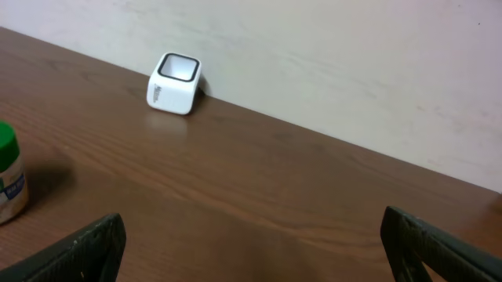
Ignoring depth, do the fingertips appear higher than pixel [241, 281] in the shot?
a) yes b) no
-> a) yes
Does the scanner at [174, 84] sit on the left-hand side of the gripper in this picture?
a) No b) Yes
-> b) Yes
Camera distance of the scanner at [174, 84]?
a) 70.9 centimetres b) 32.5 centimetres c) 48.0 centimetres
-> c) 48.0 centimetres
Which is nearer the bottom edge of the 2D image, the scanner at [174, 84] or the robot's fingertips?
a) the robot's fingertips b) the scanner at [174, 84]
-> a) the robot's fingertips
